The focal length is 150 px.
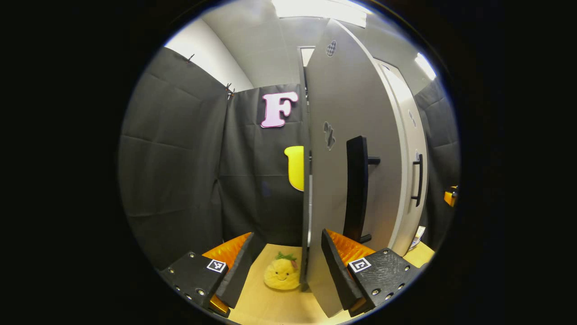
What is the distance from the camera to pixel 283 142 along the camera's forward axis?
3.561 ft

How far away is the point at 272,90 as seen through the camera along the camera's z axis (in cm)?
113.0

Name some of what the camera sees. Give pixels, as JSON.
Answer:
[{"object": "yellow plush toy", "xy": [281, 273]}, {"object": "wooden floor", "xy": [270, 307]}]

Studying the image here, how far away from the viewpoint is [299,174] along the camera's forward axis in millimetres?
1040

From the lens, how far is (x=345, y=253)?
85 millimetres
